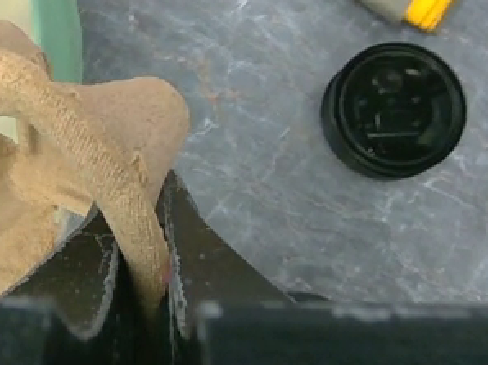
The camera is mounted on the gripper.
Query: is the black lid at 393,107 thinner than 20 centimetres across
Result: Yes.
